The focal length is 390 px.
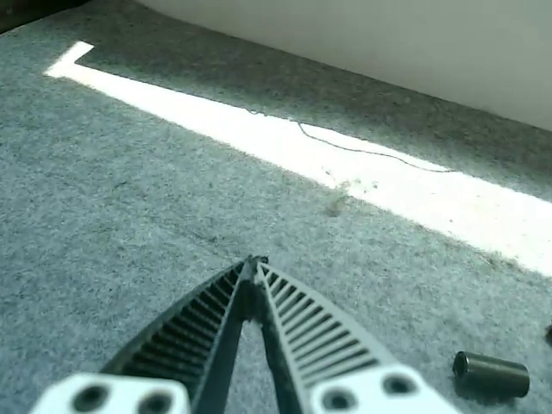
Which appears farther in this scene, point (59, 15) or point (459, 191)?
point (59, 15)

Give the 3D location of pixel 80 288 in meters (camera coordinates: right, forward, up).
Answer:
(-0.119, 0.237, -0.050)

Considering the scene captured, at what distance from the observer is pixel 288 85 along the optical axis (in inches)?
16.70

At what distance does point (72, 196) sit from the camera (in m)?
0.287

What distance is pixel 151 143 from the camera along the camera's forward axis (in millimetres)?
336

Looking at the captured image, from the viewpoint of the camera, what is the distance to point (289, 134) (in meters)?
0.365

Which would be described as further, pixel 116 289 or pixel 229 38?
pixel 229 38

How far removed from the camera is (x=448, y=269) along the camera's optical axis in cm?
27.5

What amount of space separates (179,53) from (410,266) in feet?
1.138

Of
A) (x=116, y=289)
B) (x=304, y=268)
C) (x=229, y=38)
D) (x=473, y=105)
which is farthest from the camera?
(x=229, y=38)

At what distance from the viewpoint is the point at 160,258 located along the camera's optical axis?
0.845 ft

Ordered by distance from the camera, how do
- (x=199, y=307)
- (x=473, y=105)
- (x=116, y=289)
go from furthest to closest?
(x=473, y=105), (x=116, y=289), (x=199, y=307)

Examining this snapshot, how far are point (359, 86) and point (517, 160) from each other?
17.8 cm

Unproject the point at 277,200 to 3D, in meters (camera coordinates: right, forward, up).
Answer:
(0.001, 0.304, 0.005)

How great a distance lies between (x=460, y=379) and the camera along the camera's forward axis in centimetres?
21.6

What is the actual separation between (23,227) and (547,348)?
34.8cm

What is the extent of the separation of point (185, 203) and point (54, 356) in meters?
0.128

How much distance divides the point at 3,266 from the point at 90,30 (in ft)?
1.103

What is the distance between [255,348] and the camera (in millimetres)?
222

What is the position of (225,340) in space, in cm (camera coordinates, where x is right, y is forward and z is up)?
(-1.3, 9.9, -3.4)

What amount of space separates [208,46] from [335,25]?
0.152 meters

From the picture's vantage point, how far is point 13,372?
0.201 m

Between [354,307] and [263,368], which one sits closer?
[263,368]
